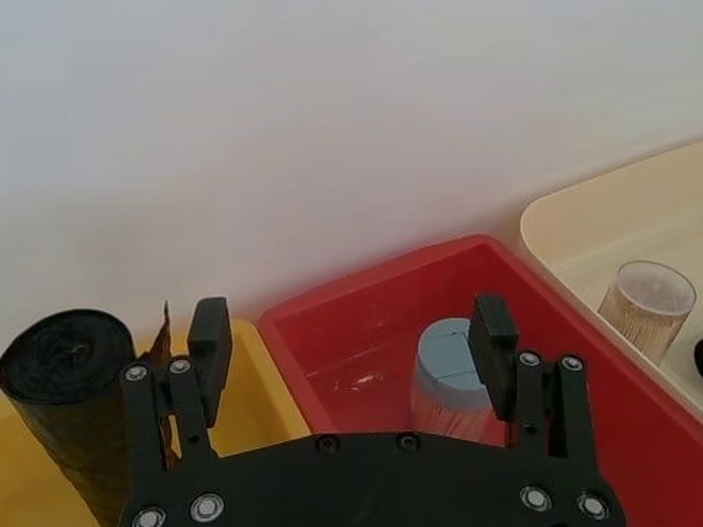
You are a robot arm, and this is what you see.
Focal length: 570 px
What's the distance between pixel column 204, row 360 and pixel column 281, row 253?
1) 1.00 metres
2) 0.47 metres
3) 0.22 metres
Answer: 3)
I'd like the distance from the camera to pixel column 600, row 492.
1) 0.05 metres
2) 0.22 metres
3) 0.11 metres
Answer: 3)
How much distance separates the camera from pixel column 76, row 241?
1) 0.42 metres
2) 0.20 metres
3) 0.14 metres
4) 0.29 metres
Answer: 4)
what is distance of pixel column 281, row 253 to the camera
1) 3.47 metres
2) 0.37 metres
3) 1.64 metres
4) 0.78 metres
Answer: 2)
